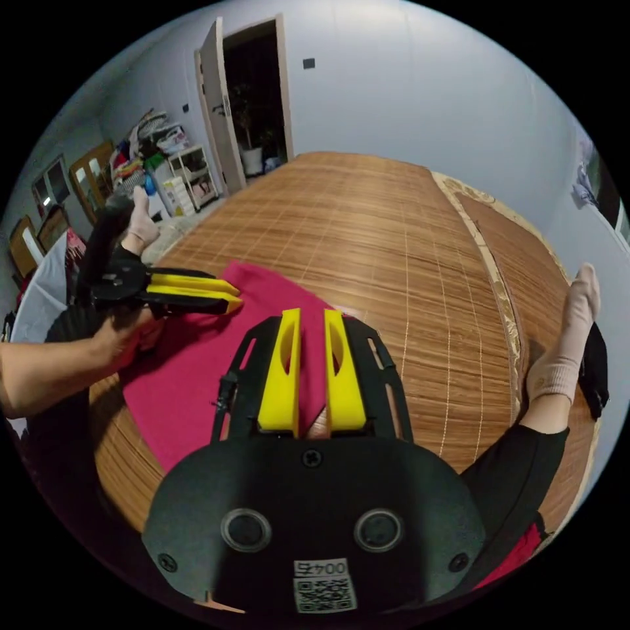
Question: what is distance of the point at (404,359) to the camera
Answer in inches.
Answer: 10.0

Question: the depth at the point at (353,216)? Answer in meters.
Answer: 0.469

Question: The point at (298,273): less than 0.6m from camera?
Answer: yes

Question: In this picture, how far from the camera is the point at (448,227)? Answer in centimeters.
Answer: 45.8

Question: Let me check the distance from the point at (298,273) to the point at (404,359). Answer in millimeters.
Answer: 246

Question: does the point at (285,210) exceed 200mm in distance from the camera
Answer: yes

